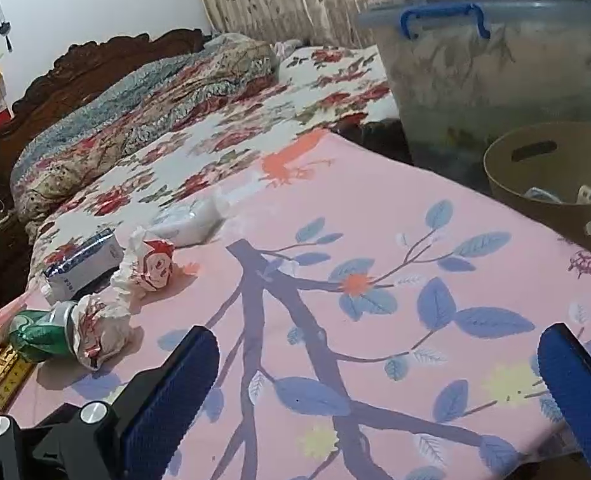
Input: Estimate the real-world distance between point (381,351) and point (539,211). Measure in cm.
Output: 22.6 cm
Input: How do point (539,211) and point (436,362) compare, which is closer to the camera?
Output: point (436,362)
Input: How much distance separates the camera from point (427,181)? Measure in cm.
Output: 40.4 cm
